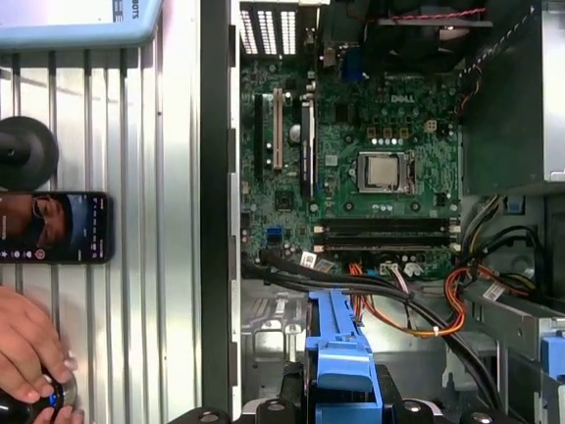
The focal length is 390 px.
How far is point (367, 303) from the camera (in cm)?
37.2
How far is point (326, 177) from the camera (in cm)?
43.0
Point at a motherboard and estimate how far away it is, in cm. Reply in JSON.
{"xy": [349, 168], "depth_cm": 43.1}
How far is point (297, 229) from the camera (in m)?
0.43
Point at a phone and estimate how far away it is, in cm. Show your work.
Pixel: (49, 227)
Endpoints: (57, 191), (57, 263)
Size in the image = 263 - 191 = 72 px
True size ≈ 7.9 cm
Distance from the camera = focal length × true size / size in the image = 390 × 7.9 / 72 = 42.8 cm
